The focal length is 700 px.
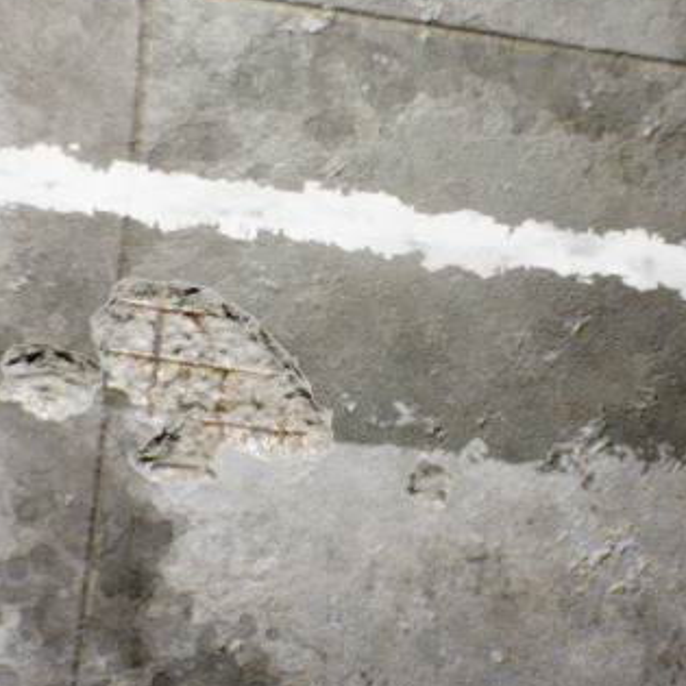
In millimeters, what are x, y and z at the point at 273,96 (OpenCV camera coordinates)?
(-155, -553, 1487)

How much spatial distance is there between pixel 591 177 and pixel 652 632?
116cm

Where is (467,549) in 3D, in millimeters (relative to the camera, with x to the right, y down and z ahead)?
(304, 488, 1794)

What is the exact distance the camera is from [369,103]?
1.50m

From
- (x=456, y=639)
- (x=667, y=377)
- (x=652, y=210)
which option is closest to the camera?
(x=652, y=210)

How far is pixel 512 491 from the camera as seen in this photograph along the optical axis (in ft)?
5.79

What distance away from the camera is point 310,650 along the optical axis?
1.83m

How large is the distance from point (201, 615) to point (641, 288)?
1.32 metres

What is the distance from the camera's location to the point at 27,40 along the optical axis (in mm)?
1432

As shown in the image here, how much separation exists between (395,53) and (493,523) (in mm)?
1143

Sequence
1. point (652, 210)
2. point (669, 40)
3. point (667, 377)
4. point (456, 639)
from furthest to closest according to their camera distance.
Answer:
point (456, 639)
point (667, 377)
point (652, 210)
point (669, 40)

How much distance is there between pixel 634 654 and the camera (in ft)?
6.18

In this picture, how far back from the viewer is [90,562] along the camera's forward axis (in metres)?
1.76

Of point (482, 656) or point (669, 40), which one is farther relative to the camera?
point (482, 656)

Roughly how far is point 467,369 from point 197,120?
852 mm

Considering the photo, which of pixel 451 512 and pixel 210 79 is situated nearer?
pixel 210 79

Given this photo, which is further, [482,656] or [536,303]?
[482,656]

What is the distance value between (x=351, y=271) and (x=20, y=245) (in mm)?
757

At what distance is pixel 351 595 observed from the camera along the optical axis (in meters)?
1.81

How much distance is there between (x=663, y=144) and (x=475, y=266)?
51 centimetres

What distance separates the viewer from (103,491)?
1.72 meters

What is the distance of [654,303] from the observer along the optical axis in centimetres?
166

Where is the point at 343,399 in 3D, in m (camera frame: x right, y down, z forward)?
(0.00, 0.12, 1.69)
